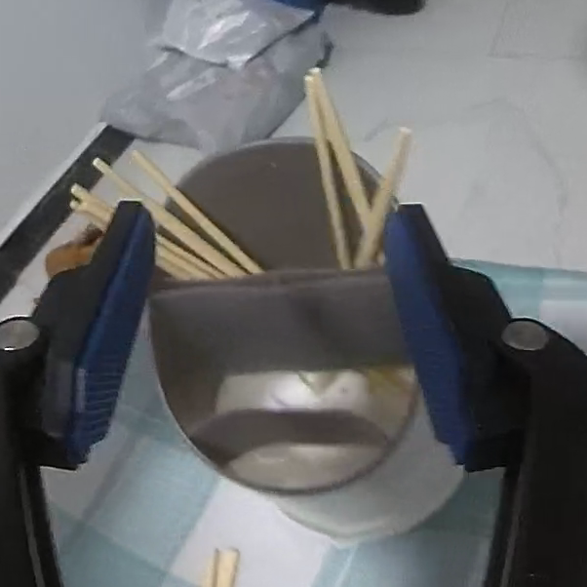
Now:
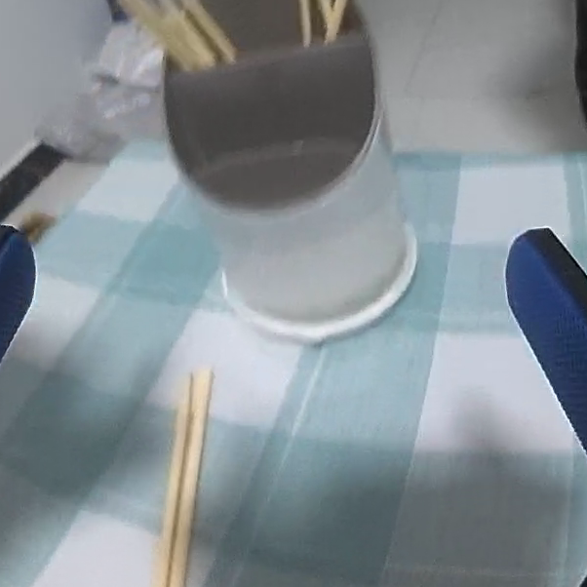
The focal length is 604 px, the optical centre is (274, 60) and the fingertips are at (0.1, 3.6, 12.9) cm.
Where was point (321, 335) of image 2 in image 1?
[353, 532]
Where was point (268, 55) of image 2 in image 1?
[295, 272]
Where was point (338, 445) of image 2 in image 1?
out of view
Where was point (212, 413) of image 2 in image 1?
out of view
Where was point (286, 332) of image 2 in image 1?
[315, 525]
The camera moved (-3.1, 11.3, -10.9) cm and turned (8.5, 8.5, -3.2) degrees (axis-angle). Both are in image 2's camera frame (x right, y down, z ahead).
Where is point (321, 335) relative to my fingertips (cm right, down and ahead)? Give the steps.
Same point in image 1: (353, 532)
Lens distortion: too large to triangulate
Depth ~ 29.7 cm
Right of the camera ~ 2.5 cm
Down from the camera ~ 14.7 cm
From the fingertips = (right, down, depth) - fingertips = (2.5, 14.7, 29.7) - (0.1, 3.6, 12.9) = (2.4, 11.1, 16.8) cm
Would closing now pinch that exact spot? no
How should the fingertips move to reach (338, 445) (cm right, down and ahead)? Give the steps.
Same point in image 1: out of view, so can't triangulate
Depth ~ 24.2 cm
Right of the camera ~ 3.0 cm
Down from the camera ~ 18.2 cm
From the fingertips = (right, down, depth) - fingertips = (3.0, 18.2, 24.2) - (0.1, 3.6, 12.9) = (2.9, 14.6, 11.3) cm
Would closing now pinch that exact spot? no
